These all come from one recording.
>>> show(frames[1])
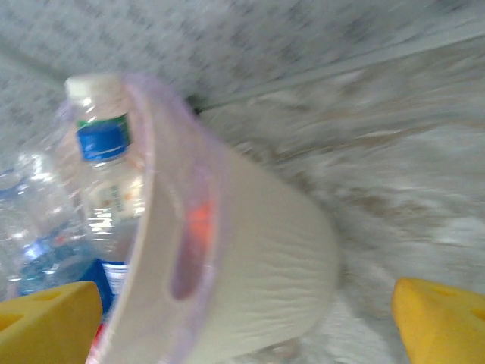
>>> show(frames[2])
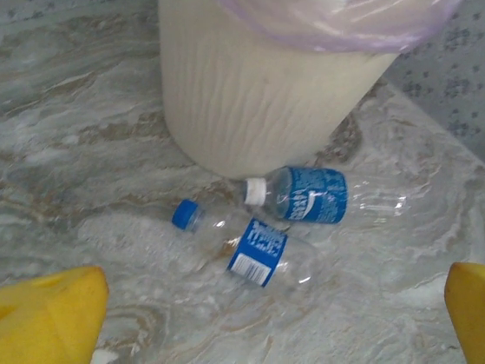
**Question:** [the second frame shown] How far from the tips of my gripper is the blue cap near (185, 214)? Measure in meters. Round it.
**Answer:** Around 0.26 meters

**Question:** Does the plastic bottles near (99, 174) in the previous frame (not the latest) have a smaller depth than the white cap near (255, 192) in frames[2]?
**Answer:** Yes

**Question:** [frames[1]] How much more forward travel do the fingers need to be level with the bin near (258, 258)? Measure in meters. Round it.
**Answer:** Around 0.12 meters

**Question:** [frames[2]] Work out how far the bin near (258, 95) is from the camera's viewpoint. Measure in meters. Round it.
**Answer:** Around 0.27 meters

